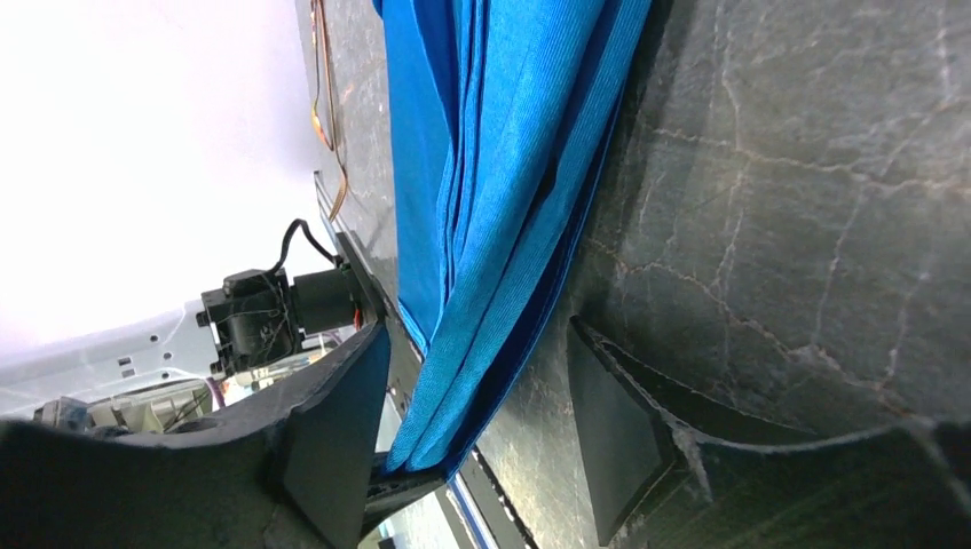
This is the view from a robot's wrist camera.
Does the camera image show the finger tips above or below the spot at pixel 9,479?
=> Above.
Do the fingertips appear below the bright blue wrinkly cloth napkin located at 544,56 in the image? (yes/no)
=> Yes.
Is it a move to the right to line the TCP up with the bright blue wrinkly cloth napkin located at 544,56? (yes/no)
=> Yes.
